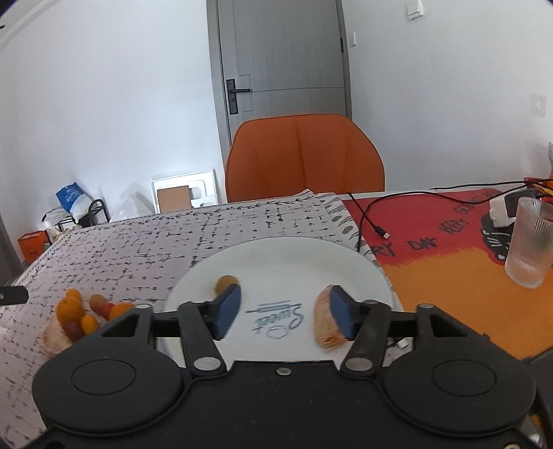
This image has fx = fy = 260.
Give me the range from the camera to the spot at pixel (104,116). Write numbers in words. One hundred thirty-nine centimetres
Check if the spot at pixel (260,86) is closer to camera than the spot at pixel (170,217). No
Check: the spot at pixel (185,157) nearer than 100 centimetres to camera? No
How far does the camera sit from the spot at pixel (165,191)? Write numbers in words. One hundred sixty-six centimetres
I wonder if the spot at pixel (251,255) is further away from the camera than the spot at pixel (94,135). No
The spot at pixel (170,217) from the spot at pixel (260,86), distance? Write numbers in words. One hundred thirty-one centimetres
